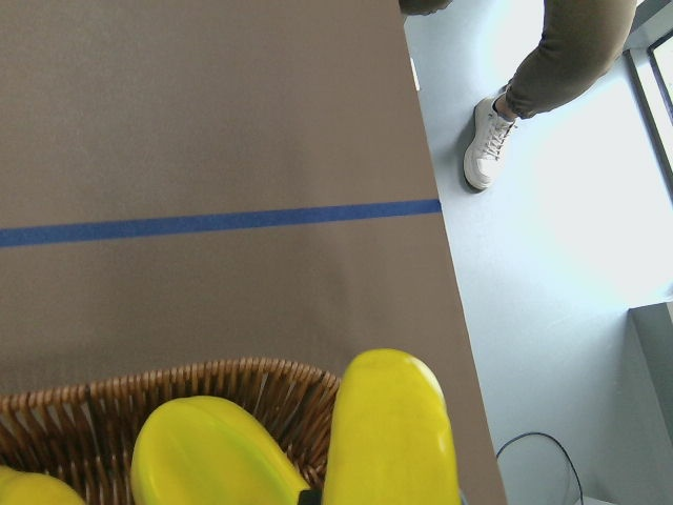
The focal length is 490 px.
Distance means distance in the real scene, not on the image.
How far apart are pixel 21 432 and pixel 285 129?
21.7cm

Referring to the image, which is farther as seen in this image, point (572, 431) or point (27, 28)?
point (572, 431)

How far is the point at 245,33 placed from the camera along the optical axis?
12.81 inches

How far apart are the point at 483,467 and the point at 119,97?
0.32 metres

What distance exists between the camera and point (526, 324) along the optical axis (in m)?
1.25

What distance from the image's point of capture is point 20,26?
284mm

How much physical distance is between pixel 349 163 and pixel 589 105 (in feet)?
4.93

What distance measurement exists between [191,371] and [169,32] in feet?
0.71

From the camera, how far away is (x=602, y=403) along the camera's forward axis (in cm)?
126.3

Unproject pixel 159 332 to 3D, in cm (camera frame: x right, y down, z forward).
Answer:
(-9.7, 4.5, 26.5)

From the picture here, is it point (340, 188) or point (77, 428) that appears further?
point (340, 188)

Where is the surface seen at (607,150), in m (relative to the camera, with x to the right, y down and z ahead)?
(0.843, -0.311, 1.508)

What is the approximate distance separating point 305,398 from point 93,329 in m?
0.12

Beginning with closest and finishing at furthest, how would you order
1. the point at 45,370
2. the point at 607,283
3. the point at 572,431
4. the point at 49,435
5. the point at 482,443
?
the point at 49,435 < the point at 45,370 < the point at 482,443 < the point at 572,431 < the point at 607,283

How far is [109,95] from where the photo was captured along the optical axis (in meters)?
0.29

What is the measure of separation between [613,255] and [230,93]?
1.41m

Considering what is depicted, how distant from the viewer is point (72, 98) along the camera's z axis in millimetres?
282

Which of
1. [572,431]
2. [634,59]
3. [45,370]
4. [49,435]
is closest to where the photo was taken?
[49,435]

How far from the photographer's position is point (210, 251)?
0.28 m

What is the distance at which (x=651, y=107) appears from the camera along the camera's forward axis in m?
1.60

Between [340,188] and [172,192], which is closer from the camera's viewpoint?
[172,192]

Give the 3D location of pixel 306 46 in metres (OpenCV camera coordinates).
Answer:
(-0.021, -0.141, 0.336)

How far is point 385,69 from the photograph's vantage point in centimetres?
35.1
